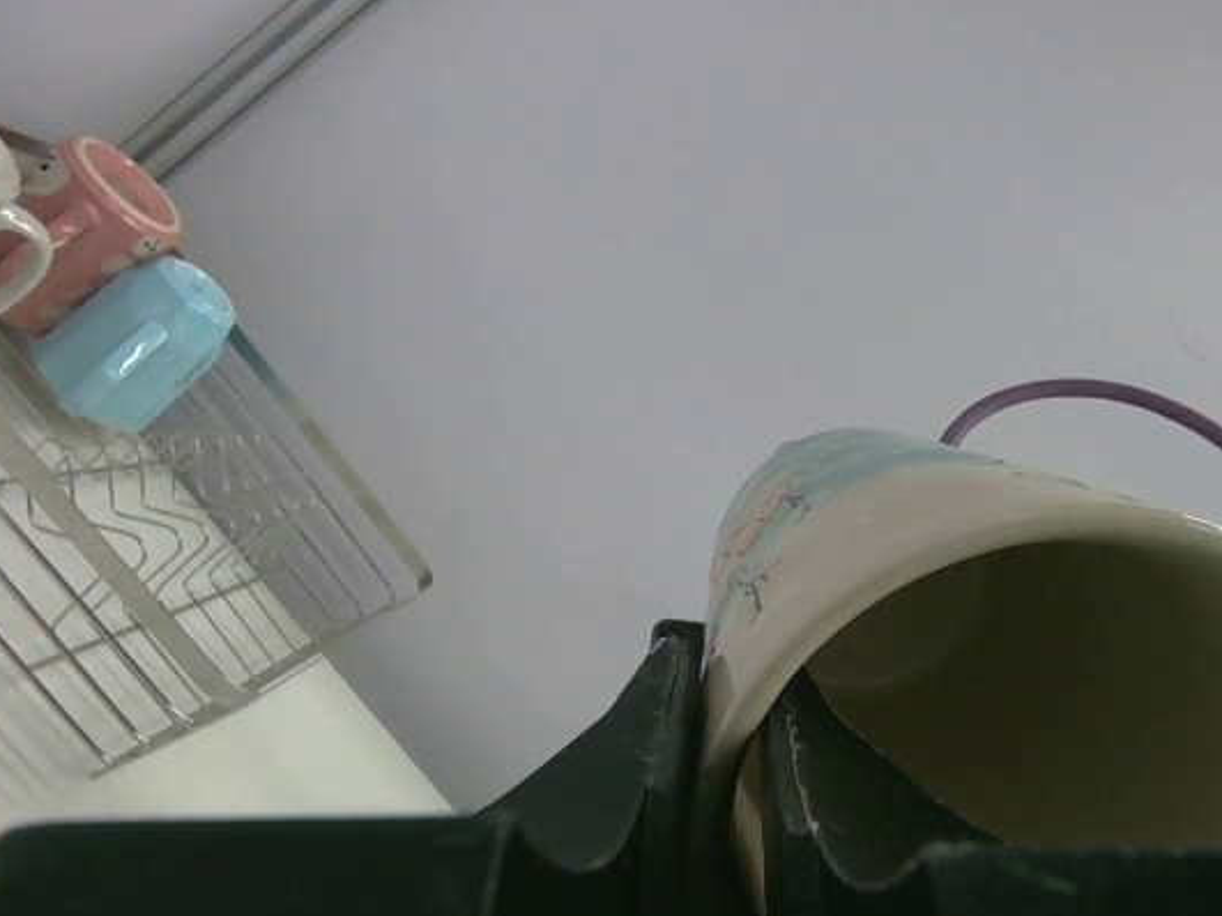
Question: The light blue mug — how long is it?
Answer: 130 mm

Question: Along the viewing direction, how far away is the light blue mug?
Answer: 589 mm

